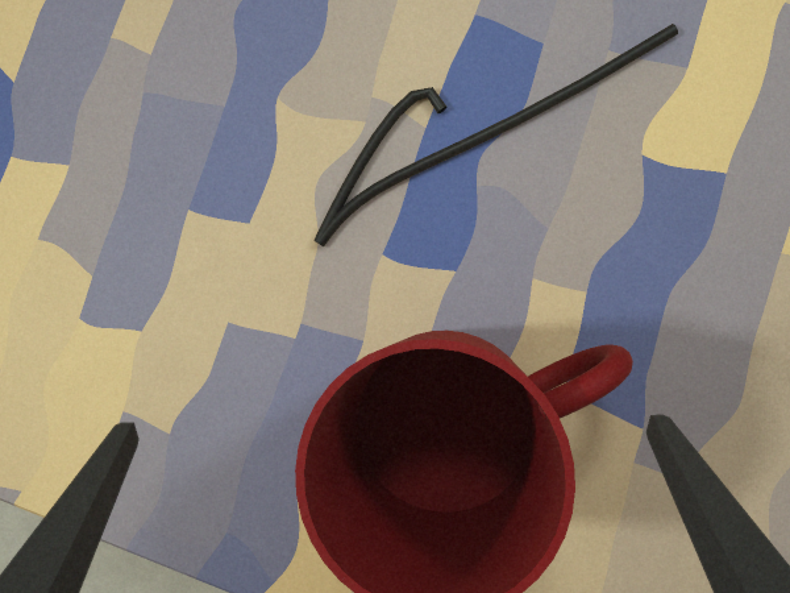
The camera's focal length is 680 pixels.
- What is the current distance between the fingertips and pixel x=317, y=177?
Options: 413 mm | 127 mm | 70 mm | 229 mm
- 229 mm
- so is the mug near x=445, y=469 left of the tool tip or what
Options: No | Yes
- No
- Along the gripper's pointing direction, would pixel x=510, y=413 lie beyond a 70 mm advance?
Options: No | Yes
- Yes
